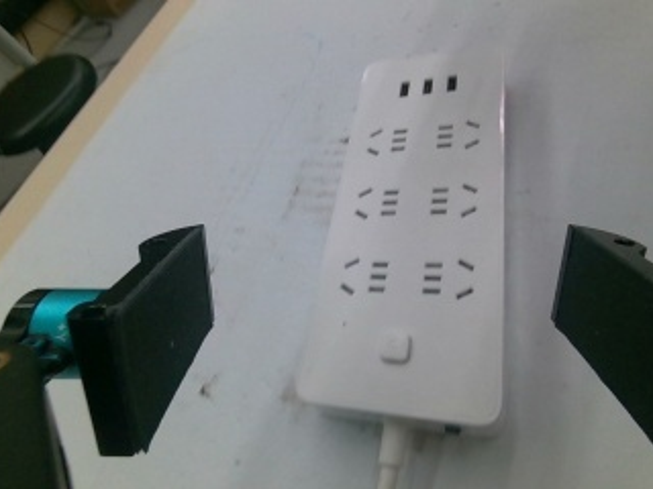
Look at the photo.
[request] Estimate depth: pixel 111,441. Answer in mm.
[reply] 74 mm
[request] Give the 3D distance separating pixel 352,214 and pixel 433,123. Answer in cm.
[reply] 7 cm
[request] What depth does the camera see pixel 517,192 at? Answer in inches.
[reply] 9 in
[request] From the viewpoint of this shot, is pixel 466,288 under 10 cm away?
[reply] nope
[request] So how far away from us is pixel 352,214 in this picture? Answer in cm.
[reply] 23 cm
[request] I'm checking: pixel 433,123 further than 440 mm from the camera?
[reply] nope
